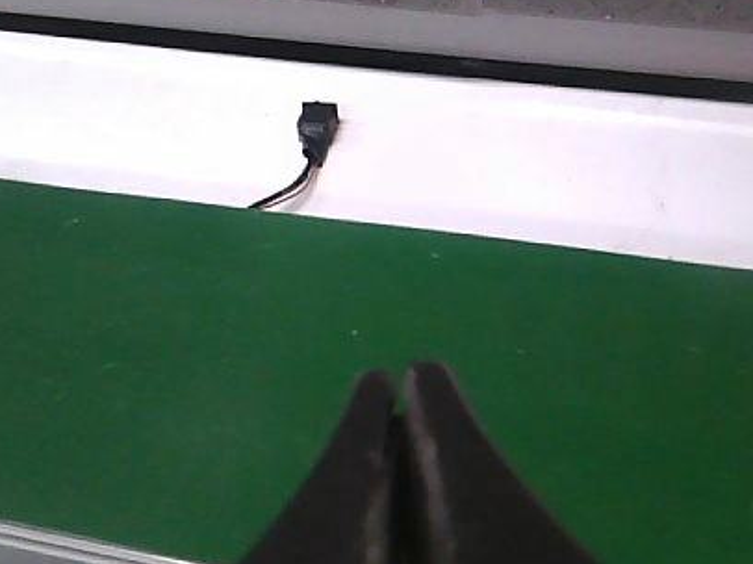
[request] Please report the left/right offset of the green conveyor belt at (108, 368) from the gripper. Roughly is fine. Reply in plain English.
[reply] Seen from the wrist camera, the green conveyor belt at (108, 368) is offset from the fingertips by 11 cm to the left.
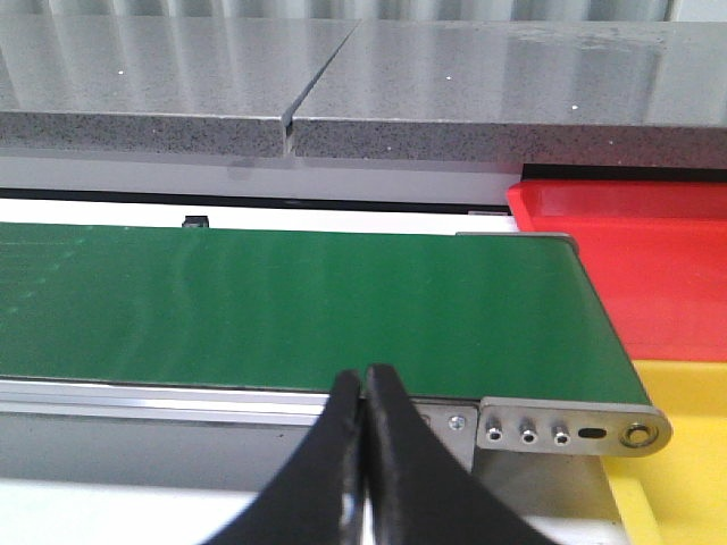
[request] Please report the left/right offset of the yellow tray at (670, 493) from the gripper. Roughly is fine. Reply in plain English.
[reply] Seen from the wrist camera, the yellow tray at (670, 493) is offset from the fingertips by 15 cm to the right.
